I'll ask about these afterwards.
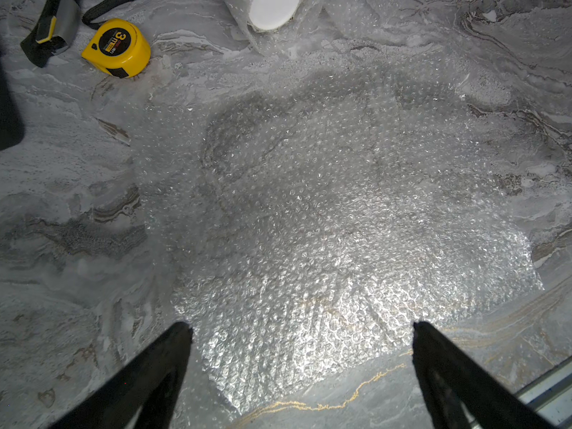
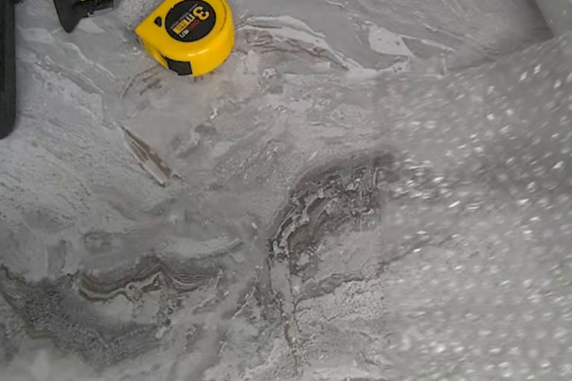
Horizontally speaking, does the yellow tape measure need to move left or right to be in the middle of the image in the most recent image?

right

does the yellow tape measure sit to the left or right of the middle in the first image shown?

left

